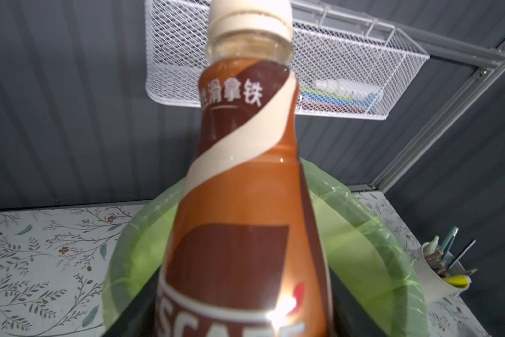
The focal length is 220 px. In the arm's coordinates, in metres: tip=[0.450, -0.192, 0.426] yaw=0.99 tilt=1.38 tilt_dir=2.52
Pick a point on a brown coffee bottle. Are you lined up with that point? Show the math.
Brown coffee bottle: pixel (243, 184)
Going straight down, the gripper lands at: (239, 269)
Error right in the picture ~ -0.010 m
Error up in the picture ~ 0.001 m
Picture right, in the arm's axes = (cos(yaw), sin(yaw)) = (cos(0.99), sin(0.99)) = (0.549, 0.836)
Picture up, in the arm's axes = (-sin(yaw), cos(yaw)) = (-0.836, 0.549)
Move = error right * picture right + error up * picture up = -0.010 * (0.549, 0.836) + 0.001 * (-0.836, 0.549) = (-0.006, -0.008) m
Target = tip + move = (0.450, -0.192) + (-0.006, -0.008) = (0.444, -0.200) m
Length of the move = sqrt((-0.006)**2 + (-0.008)**2) = 0.010 m
Lined up (within 0.02 m)? 0.010 < 0.02, so yes
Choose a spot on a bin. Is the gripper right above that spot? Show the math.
Bin: pixel (368, 217)
Going straight down, the gripper lands at: (239, 269)
Error right in the picture ~ 0.180 m
Error up in the picture ~ 0.112 m
Picture right, in the arm's axes = (cos(yaw), sin(yaw)) = (cos(0.99), sin(0.99)) = (0.549, 0.836)
Picture up, in the arm's axes = (-sin(yaw), cos(yaw)) = (-0.836, 0.549)
Move = error right * picture right + error up * picture up = 0.180 * (0.549, 0.836) + 0.112 * (-0.836, 0.549) = (0.005, 0.212) m
Target = tip + move = (0.450, -0.192) + (0.005, 0.212) = (0.455, 0.020) m
Length of the move = sqrt(0.005**2 + 0.212**2) = 0.212 m
Lined up (within 0.02 m)? 0.212 >= 0.02, so no
